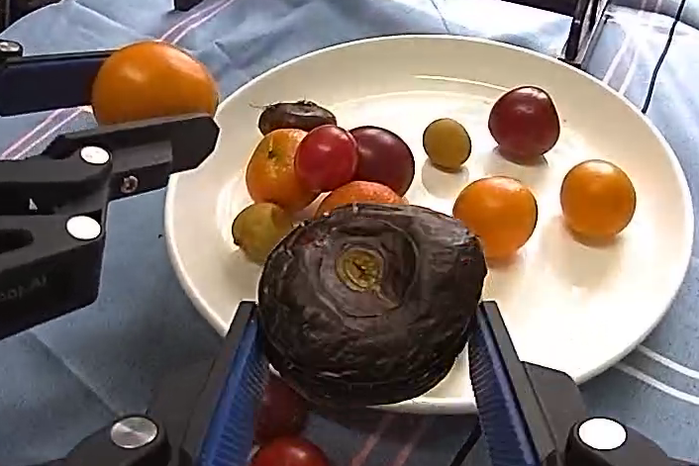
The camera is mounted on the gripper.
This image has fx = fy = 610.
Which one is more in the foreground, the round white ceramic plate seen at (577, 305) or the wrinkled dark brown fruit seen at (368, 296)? the wrinkled dark brown fruit
